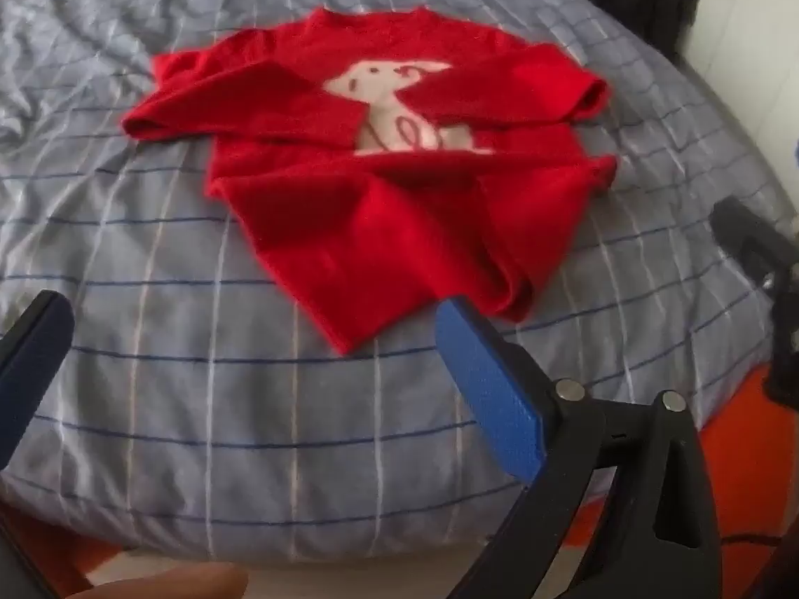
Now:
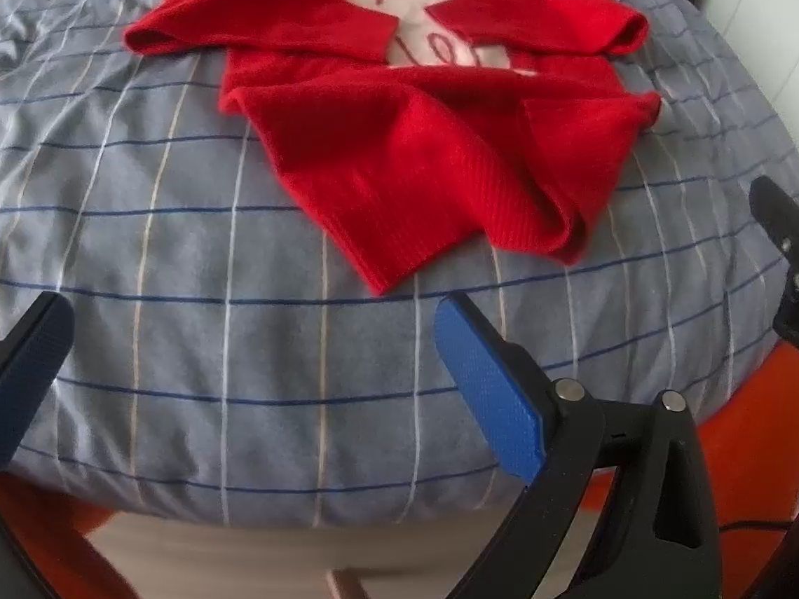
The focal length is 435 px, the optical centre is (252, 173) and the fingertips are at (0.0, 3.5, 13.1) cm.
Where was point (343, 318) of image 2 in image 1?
[311, 375]
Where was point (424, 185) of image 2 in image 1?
[383, 261]
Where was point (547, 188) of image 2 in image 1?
[497, 258]
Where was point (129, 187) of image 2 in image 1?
[127, 261]
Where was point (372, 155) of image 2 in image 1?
[337, 236]
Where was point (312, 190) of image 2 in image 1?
[285, 267]
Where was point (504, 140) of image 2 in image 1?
[459, 217]
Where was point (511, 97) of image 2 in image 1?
[468, 176]
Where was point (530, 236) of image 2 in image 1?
[480, 301]
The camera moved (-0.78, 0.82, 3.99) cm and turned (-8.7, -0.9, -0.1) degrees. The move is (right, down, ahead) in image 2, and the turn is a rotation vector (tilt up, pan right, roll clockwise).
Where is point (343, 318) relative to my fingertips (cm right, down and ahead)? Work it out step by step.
Match in image 1: (311, 375)
Lens distortion: large, but it mostly cancels out here
With the camera's turn undone = (311, 375) rotated by (8.7, 0.9, 0.1) degrees = (314, 300)
Disparity in x = 314 − 343 = -29 px
Pixels from centre = 314 − 252 = 62 px
Depth = (focal length × move right − pixels from centre × move ahead) / disparity = (435 × (-0.78) − 62 × 3.99) / (-29) = (-339.3 − 247.38) / (-29) = -586.68 / (-29) = 20.2 cm
Right of the camera ≈ 4.5 cm
Down from the camera ≈ 7.1 cm
From the fingertips = (right, down, depth) − fingertips = (4.5, 7.1, 20.2) − (0.0, 3.5, 13.1) = (4.5, 3.6, 7.1) cm
Between the fingers? no
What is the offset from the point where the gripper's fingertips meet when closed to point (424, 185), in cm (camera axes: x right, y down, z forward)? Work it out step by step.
Match in image 1: (383, 261)
Lens distortion: too large to triangulate
Depth ≈ 23.2 cm
Right of the camera ≈ 9.7 cm
Down from the camera ≈ 0.6 cm
From the fingertips = (right, down, depth) − fingertips = (9.7, 0.6, 23.2) − (0.0, 3.5, 13.1) = (9.7, -2.9, 10.1) cm
Between the fingers? no
